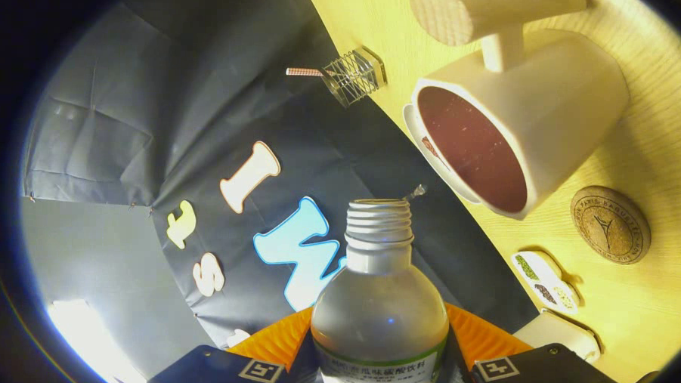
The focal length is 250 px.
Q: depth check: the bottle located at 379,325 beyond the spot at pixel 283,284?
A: Nope.
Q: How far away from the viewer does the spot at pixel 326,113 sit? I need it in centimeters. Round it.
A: Approximately 80 centimeters.
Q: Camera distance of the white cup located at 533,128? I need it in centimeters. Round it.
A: Approximately 6 centimeters.
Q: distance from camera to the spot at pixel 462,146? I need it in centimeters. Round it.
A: Approximately 13 centimeters.
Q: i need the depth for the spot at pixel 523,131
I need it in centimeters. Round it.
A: Approximately 6 centimeters.
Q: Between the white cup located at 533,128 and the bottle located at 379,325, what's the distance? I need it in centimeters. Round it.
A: Approximately 10 centimeters.
